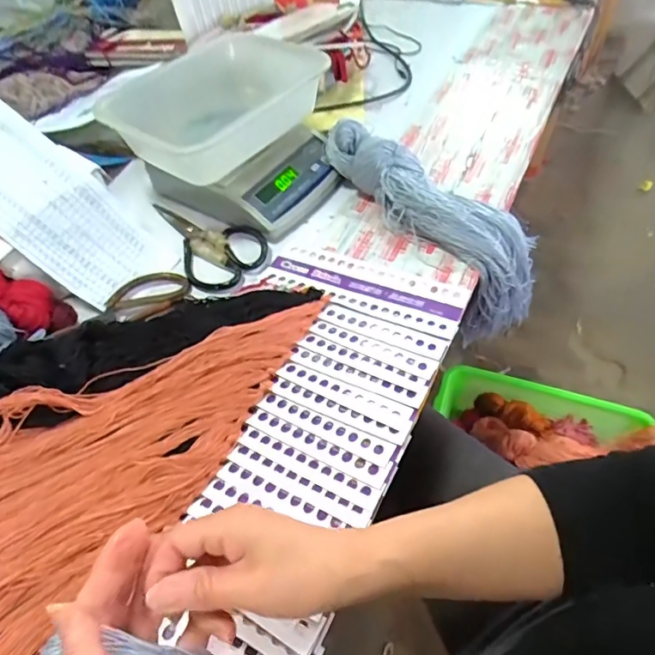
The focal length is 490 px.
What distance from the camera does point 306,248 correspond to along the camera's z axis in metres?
0.638

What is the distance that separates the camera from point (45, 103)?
90.9 cm

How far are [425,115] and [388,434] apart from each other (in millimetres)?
673

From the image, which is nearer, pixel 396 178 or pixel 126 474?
pixel 126 474

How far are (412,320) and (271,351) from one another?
16.2 cm

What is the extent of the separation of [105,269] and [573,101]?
2.096 metres

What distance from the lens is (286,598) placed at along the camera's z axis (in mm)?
262

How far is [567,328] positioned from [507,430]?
406mm

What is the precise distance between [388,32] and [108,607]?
1115 millimetres

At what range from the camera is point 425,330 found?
53.4 cm

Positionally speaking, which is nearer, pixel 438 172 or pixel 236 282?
pixel 236 282

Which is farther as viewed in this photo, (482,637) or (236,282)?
(236,282)

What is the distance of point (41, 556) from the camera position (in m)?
0.382

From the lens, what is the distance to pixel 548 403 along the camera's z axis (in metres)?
1.074

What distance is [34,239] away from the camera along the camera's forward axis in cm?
56.2

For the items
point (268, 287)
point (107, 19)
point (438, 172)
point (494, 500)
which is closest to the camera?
point (494, 500)

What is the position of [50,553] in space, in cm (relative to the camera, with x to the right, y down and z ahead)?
(-21.8, 17.8, 38.3)

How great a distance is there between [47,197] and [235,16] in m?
0.569

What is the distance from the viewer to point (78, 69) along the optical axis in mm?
981

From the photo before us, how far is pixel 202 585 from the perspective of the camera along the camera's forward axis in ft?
0.877

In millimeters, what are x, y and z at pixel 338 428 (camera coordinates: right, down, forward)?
(11, 97, 464)

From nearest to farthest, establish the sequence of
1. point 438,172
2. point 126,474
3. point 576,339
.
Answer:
point 126,474
point 438,172
point 576,339

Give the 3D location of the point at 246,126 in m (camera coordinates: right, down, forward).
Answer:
(-0.104, -0.259, 0.633)
